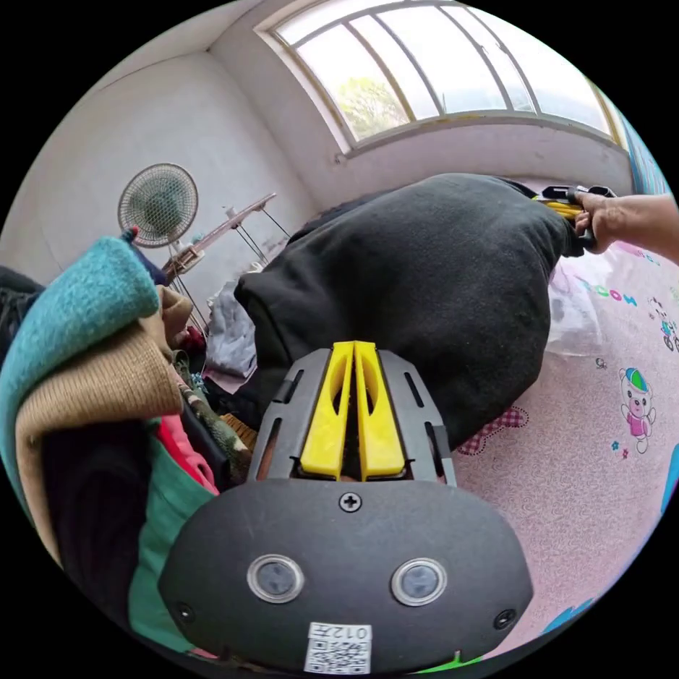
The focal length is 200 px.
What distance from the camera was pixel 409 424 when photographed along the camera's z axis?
0.072 m

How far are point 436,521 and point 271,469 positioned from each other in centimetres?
5.4

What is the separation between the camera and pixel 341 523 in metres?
0.039

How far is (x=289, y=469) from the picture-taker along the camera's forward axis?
0.189 feet

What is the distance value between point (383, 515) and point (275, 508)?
29 mm

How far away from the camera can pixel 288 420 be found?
7.4 cm

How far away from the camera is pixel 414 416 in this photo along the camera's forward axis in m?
0.074

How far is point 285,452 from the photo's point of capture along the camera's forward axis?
0.206ft

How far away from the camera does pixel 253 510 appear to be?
0.041 m

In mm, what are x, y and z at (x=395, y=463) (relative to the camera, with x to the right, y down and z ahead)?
(19, 42, 59)

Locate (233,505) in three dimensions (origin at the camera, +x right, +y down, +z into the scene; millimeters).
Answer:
(-31, 47, 41)

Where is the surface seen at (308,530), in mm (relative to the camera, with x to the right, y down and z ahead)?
(-8, 49, 38)

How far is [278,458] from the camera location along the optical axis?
0.061 meters

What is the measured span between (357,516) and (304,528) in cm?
1.4

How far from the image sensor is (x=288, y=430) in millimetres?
70
